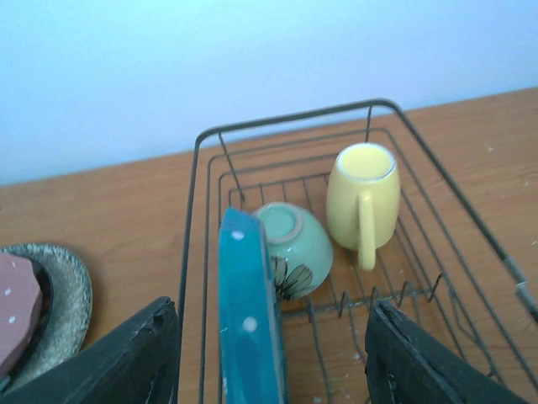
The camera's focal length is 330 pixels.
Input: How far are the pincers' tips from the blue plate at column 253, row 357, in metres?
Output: Looks like 0.08 metres.
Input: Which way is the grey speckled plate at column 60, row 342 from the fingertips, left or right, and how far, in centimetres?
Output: I'd say 23 centimetres left.
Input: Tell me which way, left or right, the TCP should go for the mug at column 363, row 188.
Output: The answer is right.
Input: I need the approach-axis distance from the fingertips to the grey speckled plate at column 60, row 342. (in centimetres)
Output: Close to 17 centimetres.
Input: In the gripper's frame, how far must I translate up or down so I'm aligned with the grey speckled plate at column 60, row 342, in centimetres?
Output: Move the gripper 23 centimetres down.
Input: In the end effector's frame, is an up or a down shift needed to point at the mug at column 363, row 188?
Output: You'd move down.
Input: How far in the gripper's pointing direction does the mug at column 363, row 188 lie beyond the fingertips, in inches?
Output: Approximately 9 inches.
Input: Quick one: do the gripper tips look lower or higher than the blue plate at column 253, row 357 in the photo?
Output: In the photo, the gripper tips appear higher than the blue plate at column 253, row 357.
